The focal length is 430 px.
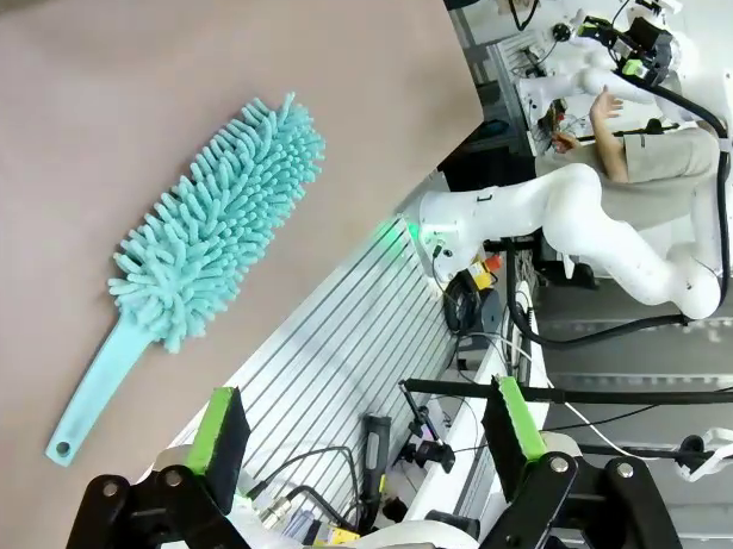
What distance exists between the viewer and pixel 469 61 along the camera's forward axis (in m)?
1.749

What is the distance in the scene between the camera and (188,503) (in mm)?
83

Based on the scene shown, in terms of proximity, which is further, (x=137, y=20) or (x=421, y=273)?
(x=421, y=273)

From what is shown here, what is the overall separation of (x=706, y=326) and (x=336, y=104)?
11.780ft

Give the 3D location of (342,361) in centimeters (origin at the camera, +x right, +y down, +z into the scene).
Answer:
(-4.3, 15.6, 76.7)

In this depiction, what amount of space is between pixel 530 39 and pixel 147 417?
7.500 feet

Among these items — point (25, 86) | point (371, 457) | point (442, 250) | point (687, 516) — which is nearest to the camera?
point (25, 86)

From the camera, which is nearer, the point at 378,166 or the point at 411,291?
the point at 378,166

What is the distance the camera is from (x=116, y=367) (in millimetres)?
310

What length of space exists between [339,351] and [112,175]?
520 millimetres

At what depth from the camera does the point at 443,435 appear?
35.30 inches

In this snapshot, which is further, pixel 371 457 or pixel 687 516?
pixel 687 516

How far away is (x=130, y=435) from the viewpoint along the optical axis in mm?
322

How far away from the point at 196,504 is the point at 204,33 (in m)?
0.458

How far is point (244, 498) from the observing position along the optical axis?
517mm

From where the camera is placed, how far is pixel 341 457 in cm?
74.4

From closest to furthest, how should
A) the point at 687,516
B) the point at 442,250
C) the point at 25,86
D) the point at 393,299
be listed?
the point at 25,86 < the point at 393,299 < the point at 442,250 < the point at 687,516

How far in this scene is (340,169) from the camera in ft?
1.849

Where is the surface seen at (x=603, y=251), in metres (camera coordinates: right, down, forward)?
(0.487, -0.049, 0.798)

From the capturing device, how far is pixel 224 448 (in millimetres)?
110

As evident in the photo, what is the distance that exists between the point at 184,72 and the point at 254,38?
0.114 meters

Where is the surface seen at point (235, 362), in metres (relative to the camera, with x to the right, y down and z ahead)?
(-0.133, 0.089, 0.419)

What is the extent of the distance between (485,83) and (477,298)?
154.8 centimetres
